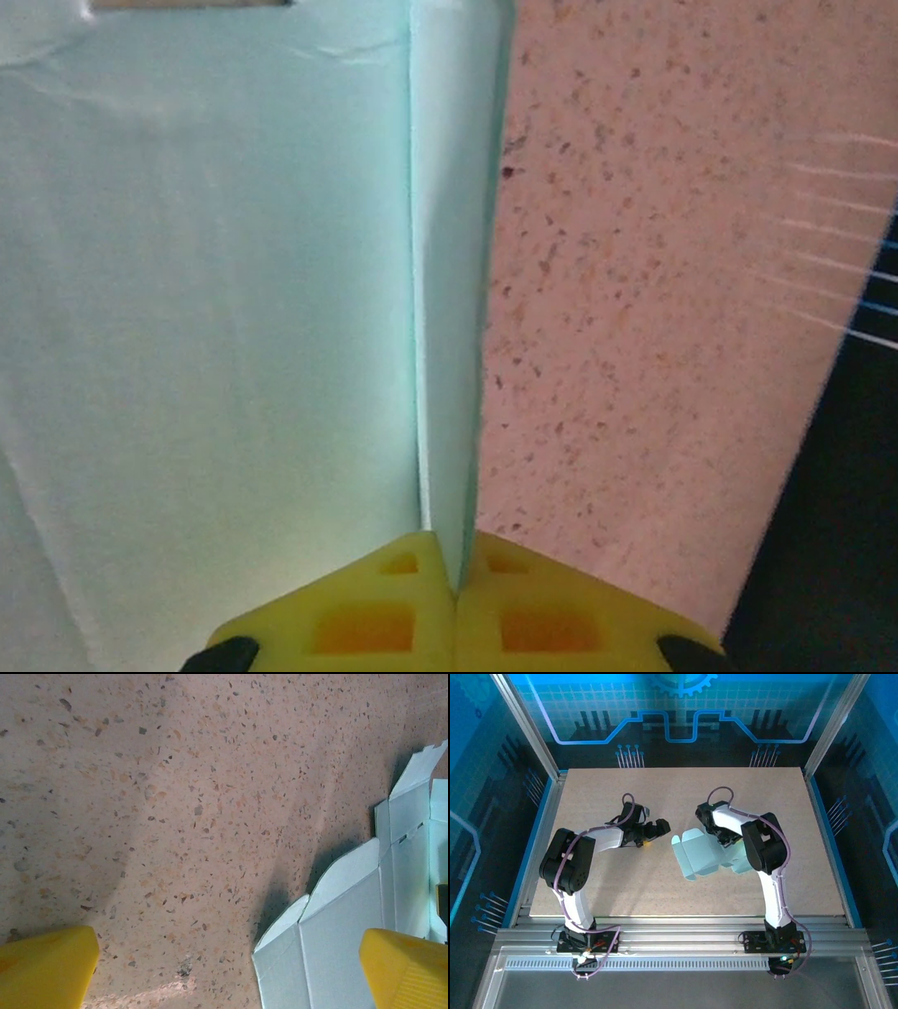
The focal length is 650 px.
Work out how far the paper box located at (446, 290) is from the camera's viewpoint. 0.102 metres
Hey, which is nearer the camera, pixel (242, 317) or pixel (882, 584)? Pixel (242, 317)
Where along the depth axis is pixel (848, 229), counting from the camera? 0.278 metres
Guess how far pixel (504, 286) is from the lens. 0.113 metres
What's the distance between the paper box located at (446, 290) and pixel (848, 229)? 0.251 metres
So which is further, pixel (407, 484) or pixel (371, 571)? Pixel (407, 484)
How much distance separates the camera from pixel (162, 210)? 0.067 metres
